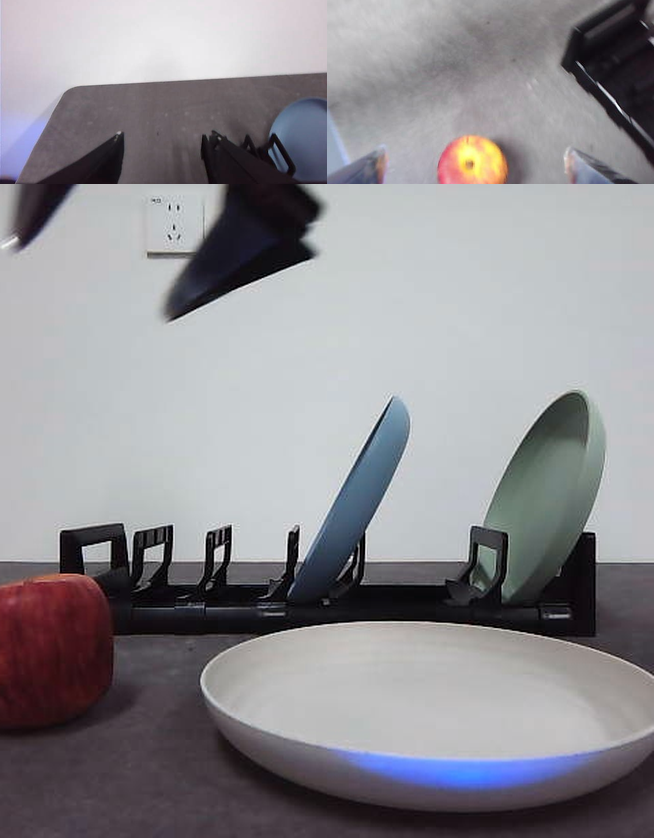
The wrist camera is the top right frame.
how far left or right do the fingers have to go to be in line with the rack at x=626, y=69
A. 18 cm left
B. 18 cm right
B. 18 cm right
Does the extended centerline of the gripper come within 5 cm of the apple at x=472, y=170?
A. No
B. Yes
A. No
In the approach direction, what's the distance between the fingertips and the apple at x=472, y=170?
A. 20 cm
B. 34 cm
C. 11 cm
C. 11 cm
